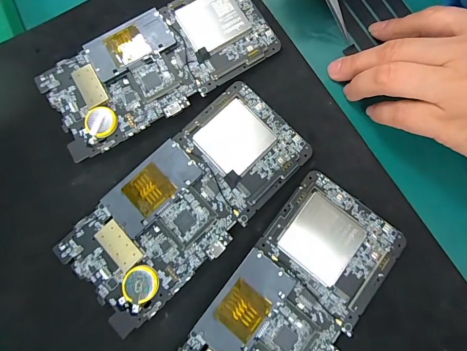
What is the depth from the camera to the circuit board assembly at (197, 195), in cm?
18.9
